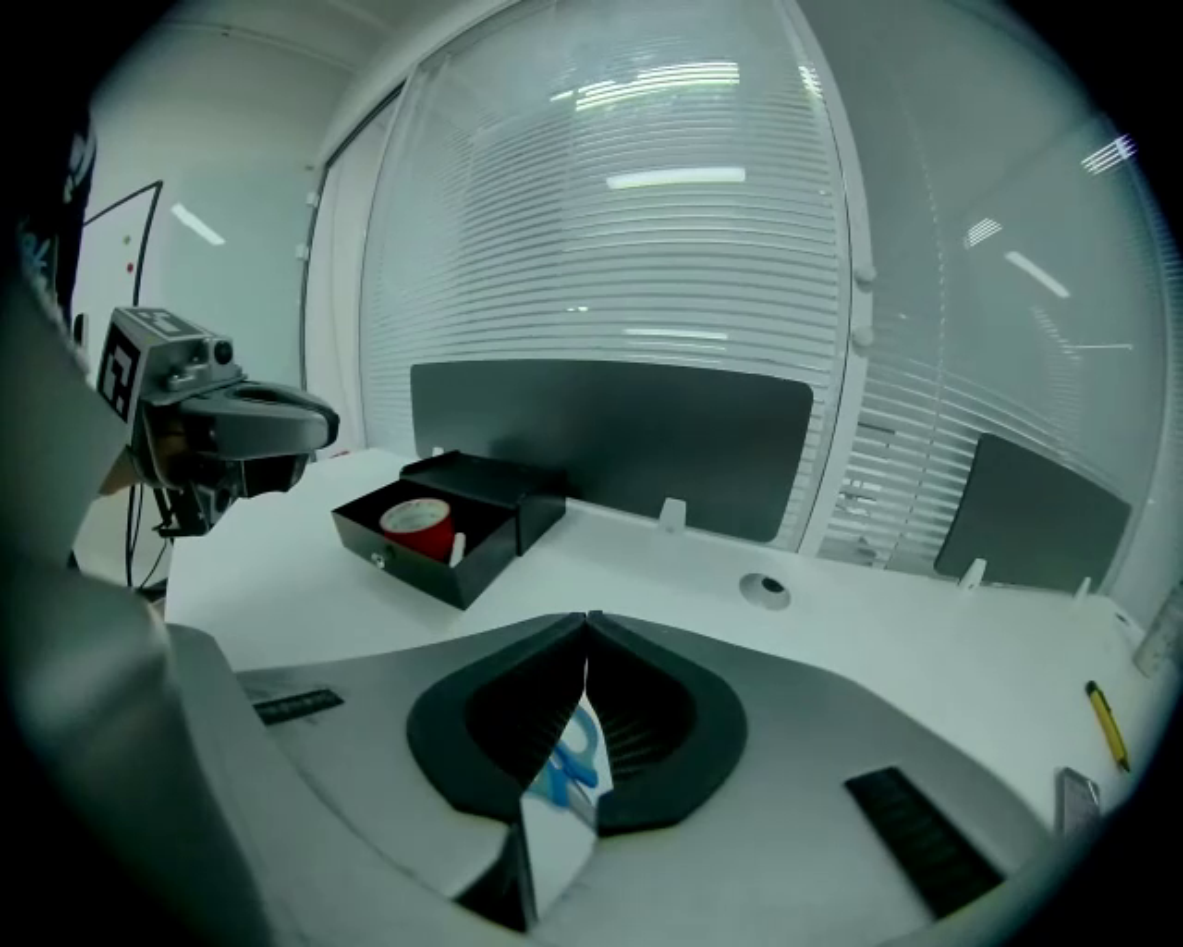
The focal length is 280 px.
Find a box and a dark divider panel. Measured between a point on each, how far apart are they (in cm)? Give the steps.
Box: pixel (446, 578), depth ≈ 24.1 cm
Dark divider panel: pixel (609, 435), depth ≈ 43.2 cm
Gap in the image plane ≈ 23.0 cm
Depth gap = 43.2 - 24.1 = 19.1 cm
Total distance = sqrt(gap in the image plane^2 + depth gap^2) = sqrt(23.0^2 + 19.1^2) = 29.9 cm
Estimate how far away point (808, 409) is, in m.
0.306
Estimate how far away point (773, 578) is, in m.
0.323
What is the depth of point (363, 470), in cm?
59.0
